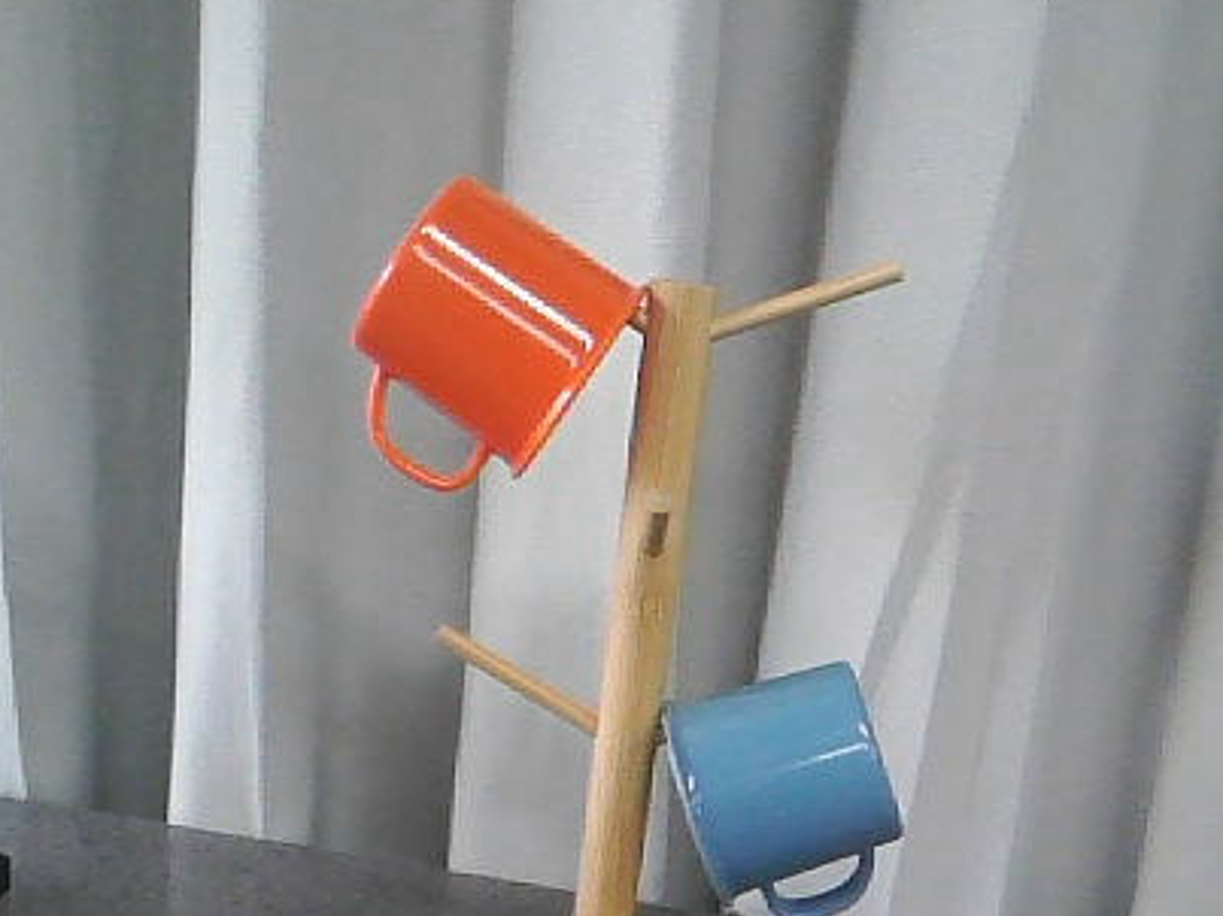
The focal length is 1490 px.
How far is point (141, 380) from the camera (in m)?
0.686
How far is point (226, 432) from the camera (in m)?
0.643
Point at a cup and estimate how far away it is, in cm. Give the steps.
Position in the image: (487, 313)
Edge pixels: (381, 281), (565, 410)
Size in the image = √((565 − 381)² + (410 − 281)²) = 225 px
Physical size ≈ 6.7 cm
Depth = focal length × physical size ÷ size in the image = 1490 × 6.7 ÷ 225 = 44.4 cm
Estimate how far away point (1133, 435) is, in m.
0.633
